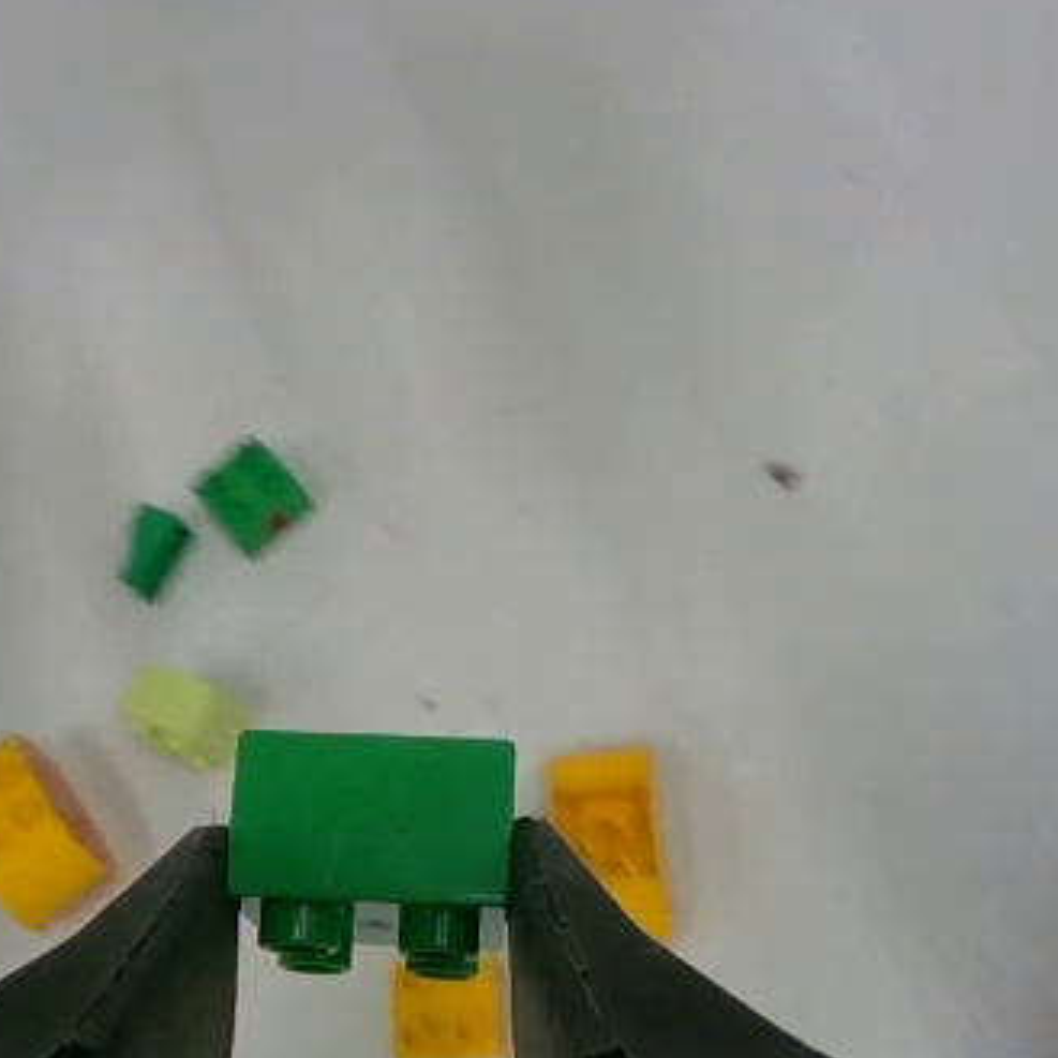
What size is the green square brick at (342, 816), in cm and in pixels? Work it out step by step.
Physical size ~ 3.1 cm
Opposite edges: (234, 813), (510, 823)
Size in pixels = sqrt((510 - 234)**2 + (823 - 813)**2) = 276 px
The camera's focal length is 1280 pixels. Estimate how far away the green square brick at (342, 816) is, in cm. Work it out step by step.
Distance = focal length * physical size / size in pixels = 1280 * 3.1 / 276 = 14.4 cm
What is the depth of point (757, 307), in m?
0.456
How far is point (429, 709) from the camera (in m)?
0.429
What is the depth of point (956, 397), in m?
0.422
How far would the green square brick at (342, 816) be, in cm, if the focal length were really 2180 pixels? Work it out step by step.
Distance = focal length * physical size / size in pixels = 2180 * 3.1 / 276 = 24.5 cm
